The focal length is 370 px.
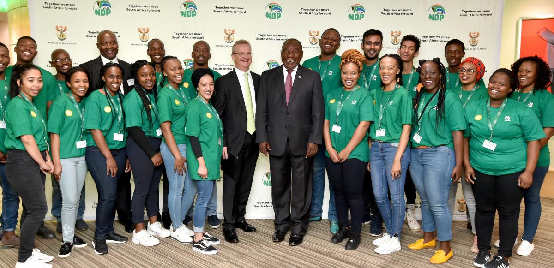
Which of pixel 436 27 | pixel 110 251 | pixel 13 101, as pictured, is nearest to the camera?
pixel 13 101

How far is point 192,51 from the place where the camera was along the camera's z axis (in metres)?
4.08

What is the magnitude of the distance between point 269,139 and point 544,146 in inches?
92.7

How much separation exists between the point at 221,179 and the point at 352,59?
2.16 meters

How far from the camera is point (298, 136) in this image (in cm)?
336

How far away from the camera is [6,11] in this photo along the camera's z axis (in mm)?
7945

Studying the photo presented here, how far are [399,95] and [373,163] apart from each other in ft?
2.04

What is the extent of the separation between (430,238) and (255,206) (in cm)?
192

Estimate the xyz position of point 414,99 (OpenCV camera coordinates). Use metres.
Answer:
(1.17, -0.29, 3.17)

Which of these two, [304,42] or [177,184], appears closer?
[177,184]

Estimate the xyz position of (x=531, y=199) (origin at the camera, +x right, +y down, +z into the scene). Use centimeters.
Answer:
(215, 56, 315)

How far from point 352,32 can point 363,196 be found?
191cm

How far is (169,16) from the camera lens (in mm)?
4215

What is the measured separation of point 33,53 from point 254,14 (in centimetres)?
229

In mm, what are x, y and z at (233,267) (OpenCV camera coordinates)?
(-355, 1084, 3031)

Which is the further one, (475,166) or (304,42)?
(304,42)

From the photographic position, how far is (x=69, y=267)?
300cm

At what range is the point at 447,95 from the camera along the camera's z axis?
2.96m

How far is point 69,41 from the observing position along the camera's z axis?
162 inches

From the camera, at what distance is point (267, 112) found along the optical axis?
11.3ft

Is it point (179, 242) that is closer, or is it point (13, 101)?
point (13, 101)

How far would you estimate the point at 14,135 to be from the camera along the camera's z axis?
279cm

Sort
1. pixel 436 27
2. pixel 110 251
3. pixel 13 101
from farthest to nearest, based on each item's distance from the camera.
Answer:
pixel 436 27 → pixel 110 251 → pixel 13 101
